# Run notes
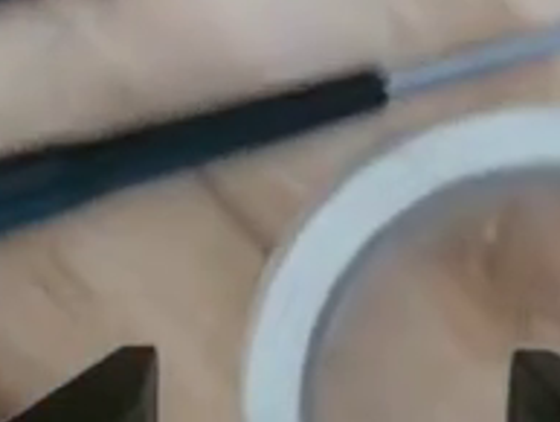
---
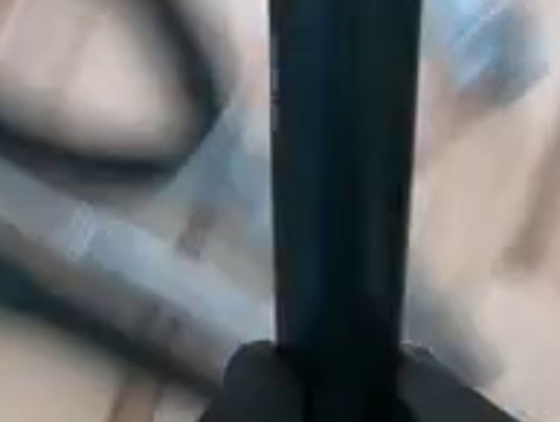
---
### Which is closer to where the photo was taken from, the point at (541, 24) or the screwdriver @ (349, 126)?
screwdriver @ (349, 126)

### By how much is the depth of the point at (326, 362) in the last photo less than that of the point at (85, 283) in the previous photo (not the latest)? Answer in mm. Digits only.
79

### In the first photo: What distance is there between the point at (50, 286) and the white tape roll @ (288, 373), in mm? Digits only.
46

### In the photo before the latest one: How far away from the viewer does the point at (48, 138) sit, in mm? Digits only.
165

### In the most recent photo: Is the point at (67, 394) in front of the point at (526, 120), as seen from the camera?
yes

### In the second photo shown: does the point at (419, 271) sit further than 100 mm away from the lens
yes

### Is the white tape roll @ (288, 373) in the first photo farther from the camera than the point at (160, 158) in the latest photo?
no

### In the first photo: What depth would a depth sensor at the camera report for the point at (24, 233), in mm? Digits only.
166

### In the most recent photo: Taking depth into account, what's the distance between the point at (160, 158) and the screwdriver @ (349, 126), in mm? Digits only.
107

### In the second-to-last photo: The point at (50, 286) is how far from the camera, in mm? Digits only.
167

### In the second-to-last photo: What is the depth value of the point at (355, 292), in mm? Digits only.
169

